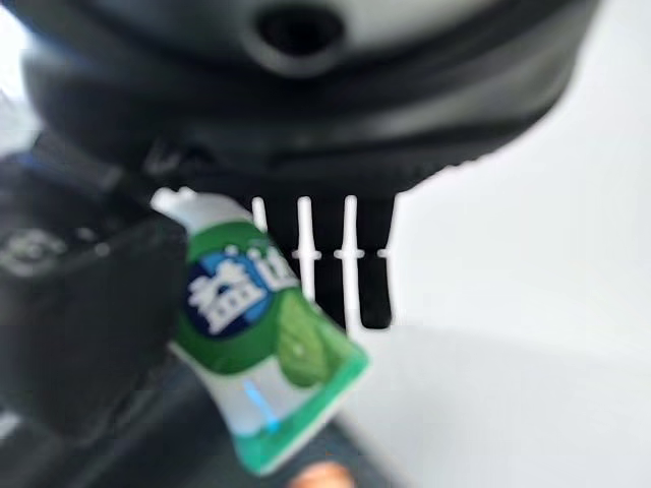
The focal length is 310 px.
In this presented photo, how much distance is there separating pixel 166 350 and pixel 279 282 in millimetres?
34

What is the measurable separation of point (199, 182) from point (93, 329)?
0.132ft

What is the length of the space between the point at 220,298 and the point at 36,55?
0.062m

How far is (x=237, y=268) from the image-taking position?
0.090m

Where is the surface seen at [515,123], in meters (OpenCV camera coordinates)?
(0.038, -0.026, 0.061)

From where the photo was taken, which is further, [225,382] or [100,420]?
[225,382]

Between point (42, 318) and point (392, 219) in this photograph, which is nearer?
point (42, 318)

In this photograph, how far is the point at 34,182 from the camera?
0.198 ft

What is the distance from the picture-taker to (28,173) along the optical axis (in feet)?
0.202

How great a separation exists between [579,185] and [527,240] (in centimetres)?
9.8

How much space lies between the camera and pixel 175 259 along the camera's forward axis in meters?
0.070

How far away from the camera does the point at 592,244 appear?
436mm

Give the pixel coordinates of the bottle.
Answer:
(267,351)

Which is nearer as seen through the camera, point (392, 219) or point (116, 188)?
point (116, 188)

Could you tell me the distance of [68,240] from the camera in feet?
0.180

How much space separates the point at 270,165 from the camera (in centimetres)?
6.5

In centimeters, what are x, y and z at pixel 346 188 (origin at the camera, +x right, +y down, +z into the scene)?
(0.6, -1.9, 8.8)

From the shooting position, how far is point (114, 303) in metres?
0.061
